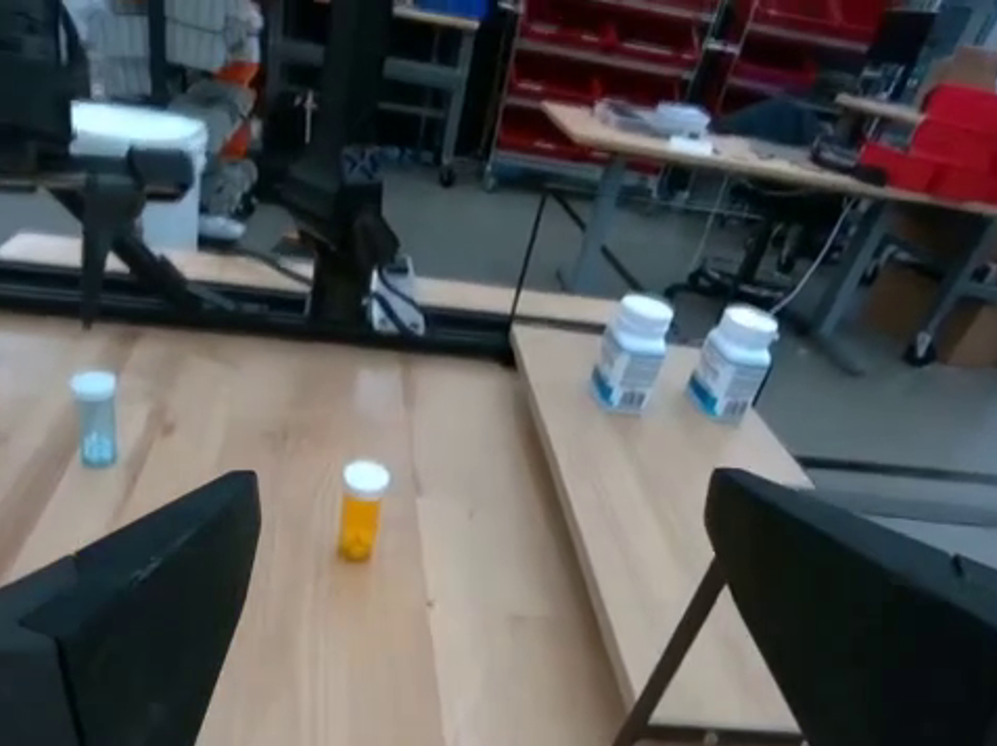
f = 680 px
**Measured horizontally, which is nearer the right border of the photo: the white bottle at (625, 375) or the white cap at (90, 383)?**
the white bottle

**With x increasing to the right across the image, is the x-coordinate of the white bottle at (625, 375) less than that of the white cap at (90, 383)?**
no

